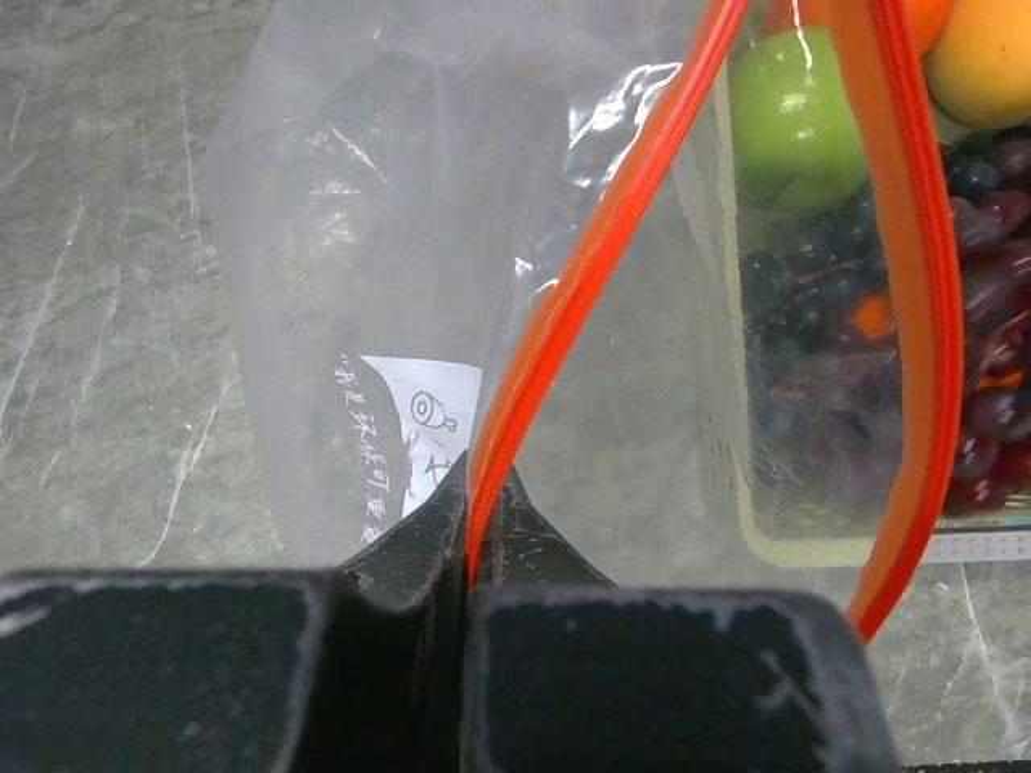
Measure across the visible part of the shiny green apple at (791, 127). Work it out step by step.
True size ~ 7.5 cm
Edges: (771, 38), (811, 210)
Size in the image = sqrt((811 - 771)**2 + (210 - 38)**2) = 177 px
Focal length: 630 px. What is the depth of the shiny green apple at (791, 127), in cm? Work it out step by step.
Depth = focal length * true size / size in the image = 630 * 7.5 / 177 = 26.7 cm
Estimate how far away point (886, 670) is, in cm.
31.9
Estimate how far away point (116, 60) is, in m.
0.337
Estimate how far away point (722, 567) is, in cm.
32.3
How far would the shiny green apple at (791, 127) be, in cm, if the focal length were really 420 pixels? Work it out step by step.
Depth = focal length * true size / size in the image = 420 * 7.5 / 177 = 17.8 cm
